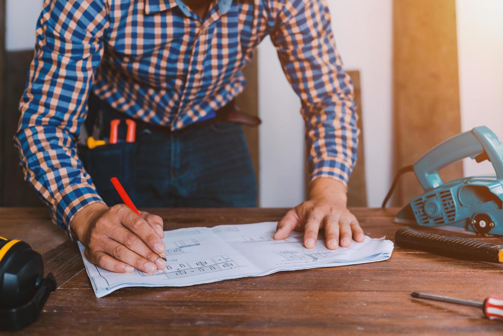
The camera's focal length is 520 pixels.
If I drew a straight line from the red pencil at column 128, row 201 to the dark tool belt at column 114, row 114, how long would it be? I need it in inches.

That's roughly 15.6 inches.

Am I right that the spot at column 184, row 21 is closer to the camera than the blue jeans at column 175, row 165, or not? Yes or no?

yes

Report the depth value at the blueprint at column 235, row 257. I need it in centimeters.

It's 71.1 centimeters away.

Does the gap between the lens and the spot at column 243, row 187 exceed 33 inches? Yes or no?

yes

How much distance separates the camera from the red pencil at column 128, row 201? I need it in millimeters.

The camera is 754 millimeters from the red pencil at column 128, row 201.

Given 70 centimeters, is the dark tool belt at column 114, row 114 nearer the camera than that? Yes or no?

no

